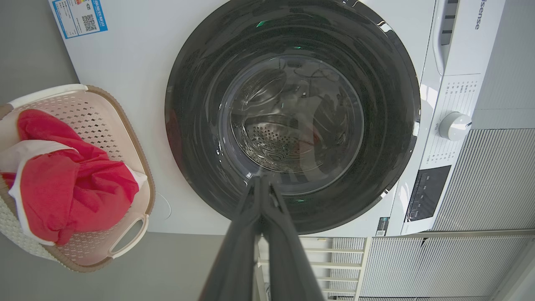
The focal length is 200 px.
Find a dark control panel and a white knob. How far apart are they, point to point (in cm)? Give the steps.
Dark control panel: pixel (428, 192), depth ≈ 42.5 cm
White knob: pixel (455, 126), depth ≈ 35.0 cm
Difference across the image ≈ 13.6 cm
Depth difference = 42.5 - 35.0 = 7.5 cm
Straight-line distance = √(difference across the image² + depth difference²) = √(13.6² + 7.5²) = 15.5 cm
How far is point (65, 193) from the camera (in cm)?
23.2
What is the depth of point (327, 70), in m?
0.359
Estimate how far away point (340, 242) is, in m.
1.362
